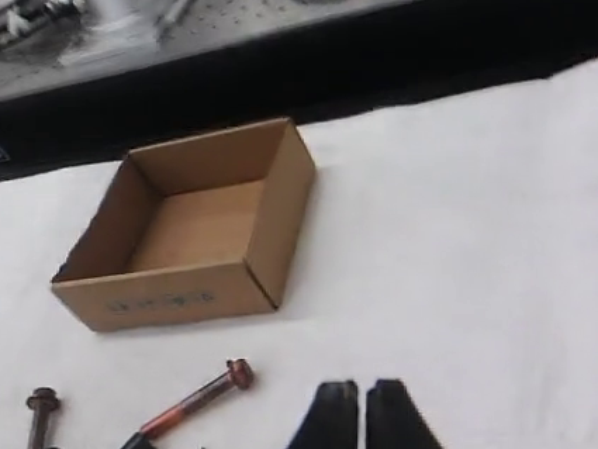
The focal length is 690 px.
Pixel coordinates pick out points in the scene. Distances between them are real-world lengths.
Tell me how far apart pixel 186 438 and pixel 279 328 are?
82 millimetres

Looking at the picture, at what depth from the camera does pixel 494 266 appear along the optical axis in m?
0.395

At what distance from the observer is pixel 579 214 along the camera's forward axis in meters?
0.396

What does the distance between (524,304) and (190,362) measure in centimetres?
20.9

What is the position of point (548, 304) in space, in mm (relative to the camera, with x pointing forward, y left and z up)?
(364, -134, -43)

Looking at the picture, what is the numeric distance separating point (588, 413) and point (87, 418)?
299 mm

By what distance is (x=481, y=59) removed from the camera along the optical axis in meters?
0.583

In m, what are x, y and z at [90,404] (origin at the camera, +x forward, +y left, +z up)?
(0.455, 0.131, -0.114)

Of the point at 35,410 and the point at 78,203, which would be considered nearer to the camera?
the point at 35,410

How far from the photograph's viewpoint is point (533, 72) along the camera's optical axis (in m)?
0.543

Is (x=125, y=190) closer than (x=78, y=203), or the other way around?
(x=125, y=190)

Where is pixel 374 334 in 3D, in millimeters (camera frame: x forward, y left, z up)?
(399, -44, -64)

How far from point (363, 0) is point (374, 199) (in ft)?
0.696

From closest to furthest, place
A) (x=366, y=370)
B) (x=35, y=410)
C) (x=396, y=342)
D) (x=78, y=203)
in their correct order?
(x=366, y=370) < (x=396, y=342) < (x=35, y=410) < (x=78, y=203)

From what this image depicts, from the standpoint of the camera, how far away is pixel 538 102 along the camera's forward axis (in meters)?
0.475

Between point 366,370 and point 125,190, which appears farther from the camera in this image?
point 125,190

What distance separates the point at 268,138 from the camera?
52.0 cm

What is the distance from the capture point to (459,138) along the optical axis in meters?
0.482

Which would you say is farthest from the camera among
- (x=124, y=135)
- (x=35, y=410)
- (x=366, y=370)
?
(x=124, y=135)

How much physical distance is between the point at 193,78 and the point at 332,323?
349 millimetres

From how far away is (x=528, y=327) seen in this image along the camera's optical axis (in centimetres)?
36.0

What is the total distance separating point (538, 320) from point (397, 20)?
0.316 metres

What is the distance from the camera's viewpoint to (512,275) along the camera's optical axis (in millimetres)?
386
